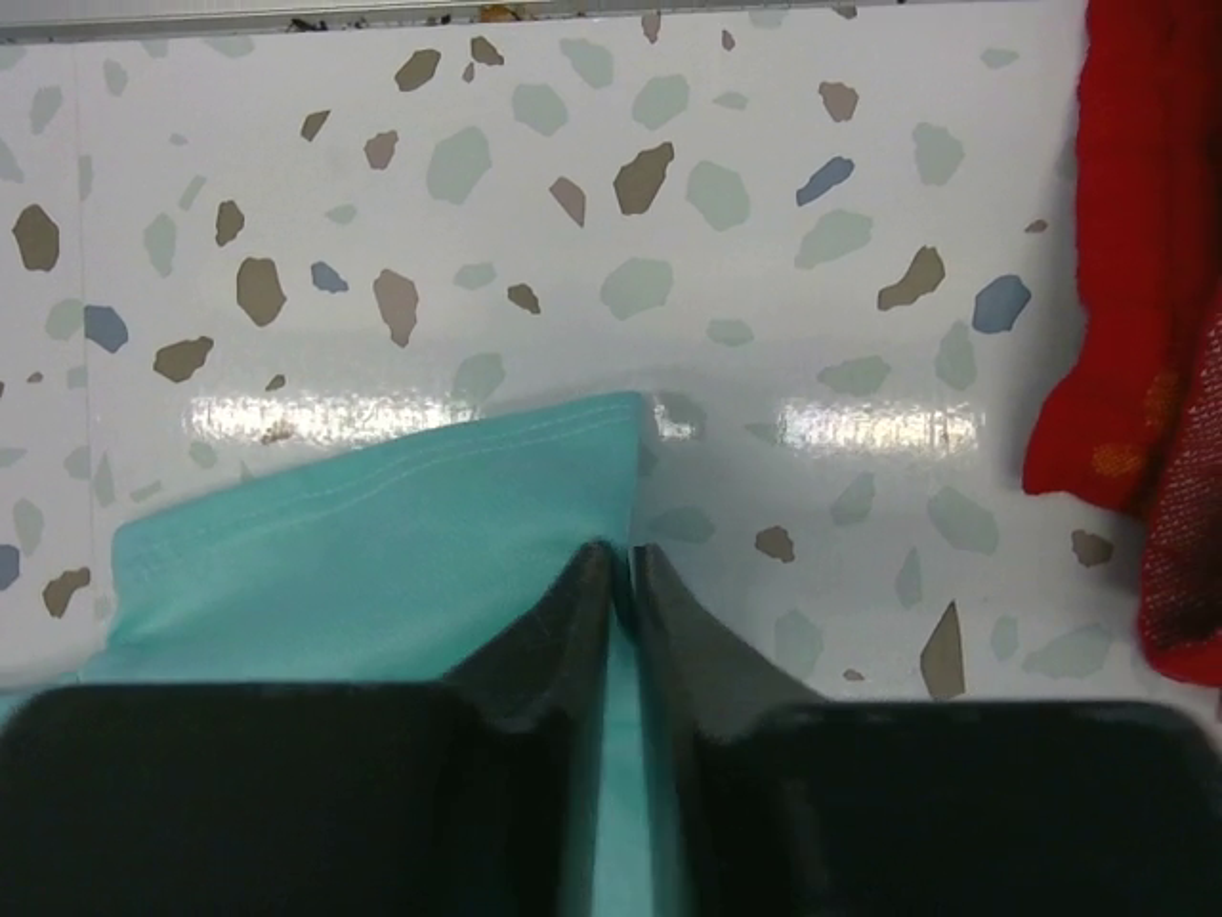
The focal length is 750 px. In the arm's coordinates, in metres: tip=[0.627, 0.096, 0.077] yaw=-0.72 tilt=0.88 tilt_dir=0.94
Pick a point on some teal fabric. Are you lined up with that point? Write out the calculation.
Teal fabric: pixel (367, 564)
Going straight down, the gripper lands at: (643, 537)
Error right in the picture ≈ -0.074 m
Error up in the picture ≈ -0.006 m
Picture right, in the arm's axes = (cos(yaw), sin(yaw)) = (cos(-0.72), sin(-0.72)) = (0.752, -0.659)
Picture up, in the arm's axes = (-sin(yaw), cos(yaw)) = (0.659, 0.752)
Move = error right × picture right + error up × picture up = -0.074 × (0.752, -0.659) + (-0.006) × (0.659, 0.752) = (-0.060, 0.044) m
Target = tip + move = (0.627, 0.096) + (-0.060, 0.044) = (0.567, 0.140) m
Distance to move = √((-0.060)² + 0.044²) = 0.074 m
Lined up (within 0.02 m)? 0.074 ≥ 0.02, so no
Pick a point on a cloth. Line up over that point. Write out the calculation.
Cloth: pixel (1152, 75)
Going straight down, the gripper lands at: (643, 537)
Error right in the picture ≈ 0.119 m
Error up in the picture ≈ 0.107 m
Picture right, in the arm's axes = (cos(yaw), sin(yaw)) = (cos(-0.72), sin(-0.72)) = (0.752, -0.659)
Picture up, in the arm's axes = (-sin(yaw), cos(yaw)) = (0.659, 0.752)
Move = error right × picture right + error up × picture up = 0.119 × (0.752, -0.659) + 0.107 × (0.659, 0.752) = (0.160, 0.002) m
Target = tip + move = (0.627, 0.096) + (0.160, 0.002) = (0.787, 0.098) m
Distance to move = √(0.160² + 0.002²) = 0.160 m
Lined up to begin with (within 0.02 m)? 0.160 ≥ 0.02, so no
